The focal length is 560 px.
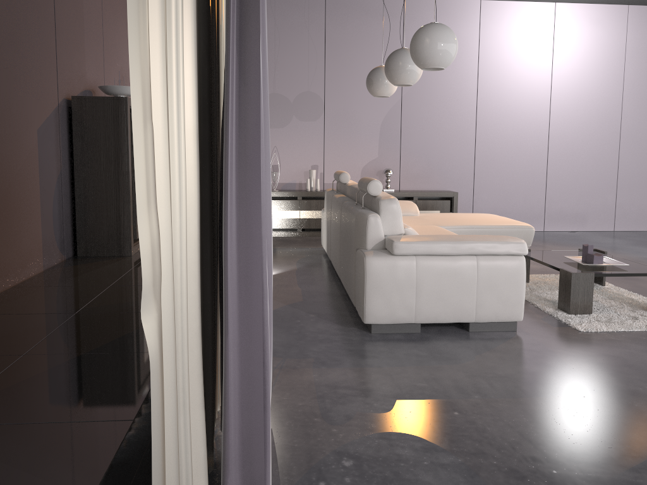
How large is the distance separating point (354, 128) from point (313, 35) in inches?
50.1

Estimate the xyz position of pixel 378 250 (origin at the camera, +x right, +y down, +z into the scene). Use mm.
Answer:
(319, 205, 3234)

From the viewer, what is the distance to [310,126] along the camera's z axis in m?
7.16

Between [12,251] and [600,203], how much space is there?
714 centimetres

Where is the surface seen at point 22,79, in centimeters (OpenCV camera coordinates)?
(-165, -74, 306)

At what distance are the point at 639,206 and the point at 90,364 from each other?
7.75 meters

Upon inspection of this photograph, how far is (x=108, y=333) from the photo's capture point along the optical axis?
2.19 m

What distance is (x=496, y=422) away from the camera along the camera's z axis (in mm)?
2117

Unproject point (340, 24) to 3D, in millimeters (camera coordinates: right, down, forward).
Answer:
(219, -2398, 7062)

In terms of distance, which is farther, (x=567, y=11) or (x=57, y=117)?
(x=567, y=11)

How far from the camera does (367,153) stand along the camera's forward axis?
726 centimetres

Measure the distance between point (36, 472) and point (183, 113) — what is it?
852 millimetres

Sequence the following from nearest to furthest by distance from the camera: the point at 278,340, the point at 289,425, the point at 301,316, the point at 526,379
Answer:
the point at 289,425 → the point at 526,379 → the point at 278,340 → the point at 301,316

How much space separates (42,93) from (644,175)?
24.3 ft

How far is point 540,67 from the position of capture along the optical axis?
7.34m

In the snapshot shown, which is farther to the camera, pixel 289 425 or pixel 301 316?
pixel 301 316

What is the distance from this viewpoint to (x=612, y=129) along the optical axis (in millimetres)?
7510

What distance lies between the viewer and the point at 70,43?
3778 millimetres

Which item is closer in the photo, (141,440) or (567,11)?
(141,440)

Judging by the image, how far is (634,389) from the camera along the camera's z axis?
2434 mm

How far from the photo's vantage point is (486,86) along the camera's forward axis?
730 cm

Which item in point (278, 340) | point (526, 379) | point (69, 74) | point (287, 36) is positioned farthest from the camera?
point (287, 36)

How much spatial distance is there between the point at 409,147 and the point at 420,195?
728mm
